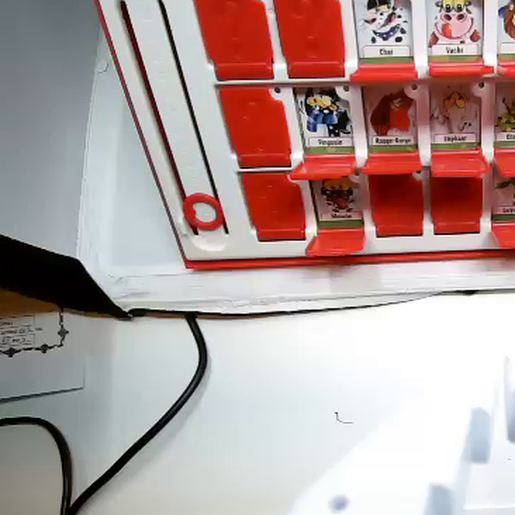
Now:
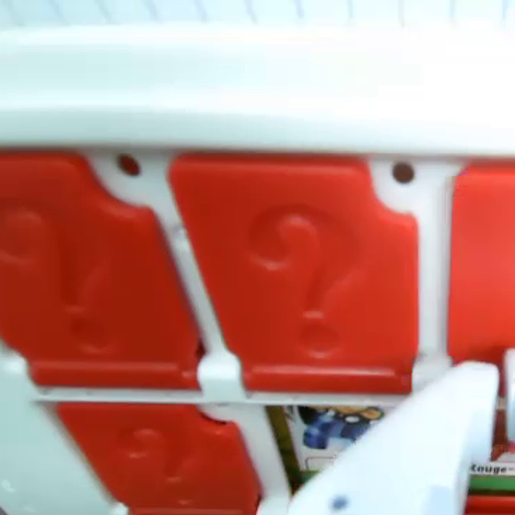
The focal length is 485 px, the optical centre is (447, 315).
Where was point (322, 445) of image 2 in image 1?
[315, 129]
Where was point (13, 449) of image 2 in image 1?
[196, 118]
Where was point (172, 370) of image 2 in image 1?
[264, 65]
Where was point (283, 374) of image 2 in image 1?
[301, 65]
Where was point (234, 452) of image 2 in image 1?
[280, 115]
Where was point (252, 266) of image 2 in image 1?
[293, 17]
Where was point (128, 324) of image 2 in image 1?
[252, 44]
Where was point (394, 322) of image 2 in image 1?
[336, 39]
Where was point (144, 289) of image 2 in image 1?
[259, 28]
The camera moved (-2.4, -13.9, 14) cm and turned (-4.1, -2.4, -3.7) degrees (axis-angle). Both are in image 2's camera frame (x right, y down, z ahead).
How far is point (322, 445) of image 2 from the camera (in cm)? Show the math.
Same point in image 1: (315, 129)
Lens distortion: small
Without the rotation = (315, 129) rotated by (4.1, 2.4, 3.7) degrees = (346, 82)
Shift in y = 82 - 445 = -363 px
Pixels from centre = 82 - 315 = -233 px
Depth = (focal length * move down - pixels from centre * move ahead) / shift = (485 * (-13.9) - (-233) * 14) / (-363) = (-6741.5 - (-3262)) / (-363) = -3479.5 / (-363) = 9.6 cm
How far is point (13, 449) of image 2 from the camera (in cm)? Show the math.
Same point in image 1: (196, 118)
Lens distortion: small
Without the rotation = (196, 118) rotated by (4.1, 2.4, 3.7) degrees = (228, 65)
Shift in y = 65 - 449 = -384 px
Pixels from centre = 65 - 315 = -250 px
Depth = (focal length * move down - pixels from centre * move ahead) / shift = (485 * (-13.9) - (-250) * 14) / (-384) = (-6741.5 - (-3500)) / (-384) = -3241.5 / (-384) = 8.4 cm
